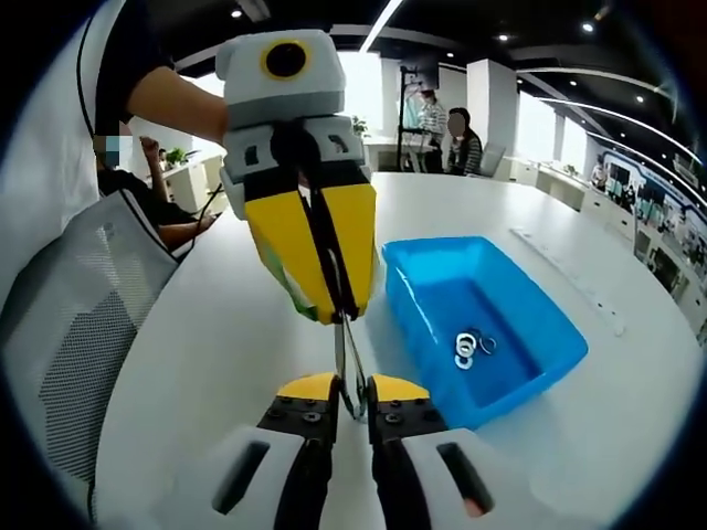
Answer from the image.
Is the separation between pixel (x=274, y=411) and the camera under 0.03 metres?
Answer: no
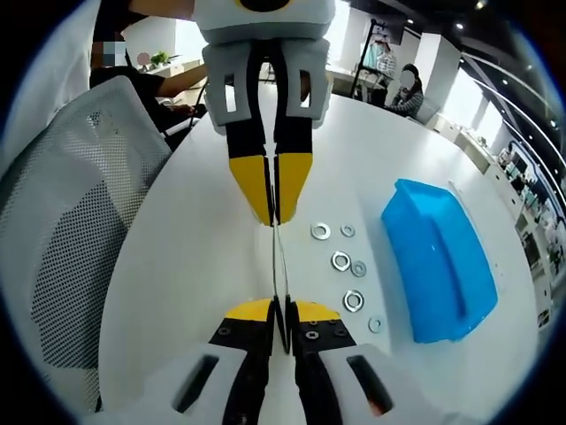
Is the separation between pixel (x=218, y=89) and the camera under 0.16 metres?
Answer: yes
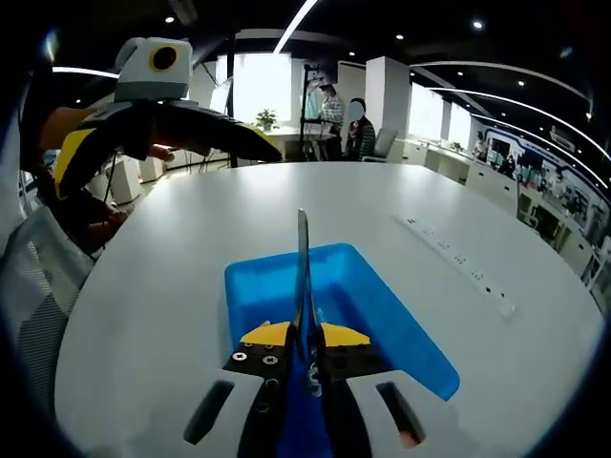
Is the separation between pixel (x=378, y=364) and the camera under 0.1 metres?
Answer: yes
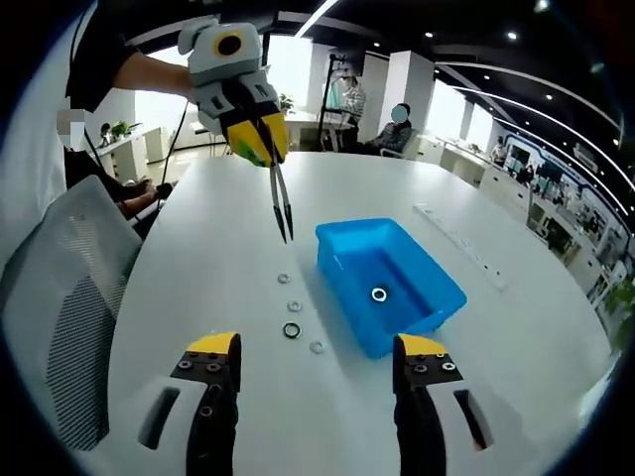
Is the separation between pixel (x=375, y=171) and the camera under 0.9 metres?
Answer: yes
